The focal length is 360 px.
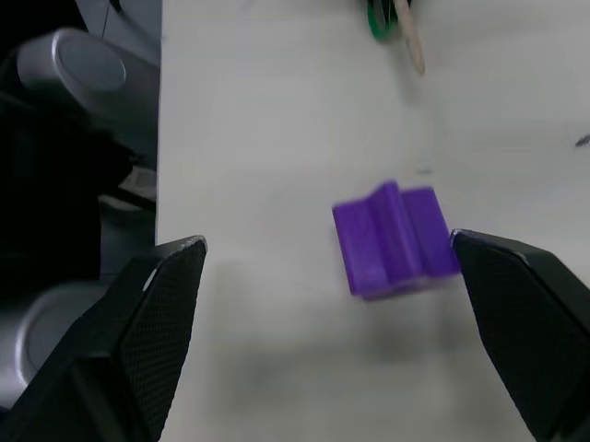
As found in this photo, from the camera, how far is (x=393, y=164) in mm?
132

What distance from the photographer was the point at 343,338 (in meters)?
0.112

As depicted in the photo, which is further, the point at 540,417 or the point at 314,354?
the point at 314,354

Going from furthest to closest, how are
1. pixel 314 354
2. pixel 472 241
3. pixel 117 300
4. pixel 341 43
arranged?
pixel 341 43 > pixel 314 354 > pixel 472 241 > pixel 117 300

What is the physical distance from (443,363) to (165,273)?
0.081 meters

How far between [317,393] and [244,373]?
22 mm

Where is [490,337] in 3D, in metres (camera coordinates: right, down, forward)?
(0.046, 0.028, 0.083)

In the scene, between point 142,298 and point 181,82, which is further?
point 181,82

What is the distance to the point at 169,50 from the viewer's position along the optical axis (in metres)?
0.162

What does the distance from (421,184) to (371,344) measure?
0.058 metres

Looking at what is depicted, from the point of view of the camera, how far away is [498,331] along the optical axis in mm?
80

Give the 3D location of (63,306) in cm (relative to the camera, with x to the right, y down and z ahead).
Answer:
(-17.6, 6.7, 27.2)

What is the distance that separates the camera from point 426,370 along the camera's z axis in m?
0.103

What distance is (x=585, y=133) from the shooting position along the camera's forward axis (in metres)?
0.132

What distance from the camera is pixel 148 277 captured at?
0.068 m

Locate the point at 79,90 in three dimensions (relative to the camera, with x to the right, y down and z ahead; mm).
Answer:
(-194, -116, 322)

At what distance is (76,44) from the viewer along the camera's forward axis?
1.074 ft

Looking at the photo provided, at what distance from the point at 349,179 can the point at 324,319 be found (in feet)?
0.167

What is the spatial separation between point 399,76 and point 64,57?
31.3 centimetres

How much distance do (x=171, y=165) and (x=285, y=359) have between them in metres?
0.084

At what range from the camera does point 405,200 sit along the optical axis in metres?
0.105

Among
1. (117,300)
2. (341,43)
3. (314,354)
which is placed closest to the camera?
(117,300)

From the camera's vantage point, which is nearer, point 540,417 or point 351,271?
point 540,417
